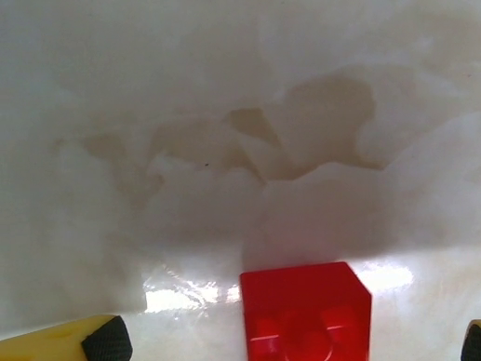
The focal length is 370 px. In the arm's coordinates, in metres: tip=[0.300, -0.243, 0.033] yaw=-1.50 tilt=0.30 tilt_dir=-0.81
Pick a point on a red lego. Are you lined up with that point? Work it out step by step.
Red lego: at (307, 313)
Where the gripper would land: (294, 335)
Error right in the picture ≈ 0.003 m
Error up in the picture ≈ 0.008 m
Picture right, in the arm's axes = (cos(yaw), sin(yaw)) = (cos(-1.50), sin(-1.50)) = (0.071, -0.997)
Picture up, in the arm's axes = (-sin(yaw), cos(yaw)) = (0.997, 0.071)
Move = error right · picture right + error up · picture up = 0.003 · (0.071, -0.997) + 0.008 · (0.997, 0.071) = (0.008, -0.002) m
New position = tip + move = (0.300, -0.243) + (0.008, -0.002) = (0.308, -0.245) m
Distance to move = √(0.008² + (-0.002)²) = 0.008 m
Lined up (within 0.02 m)? 0.008 < 0.02, so yes
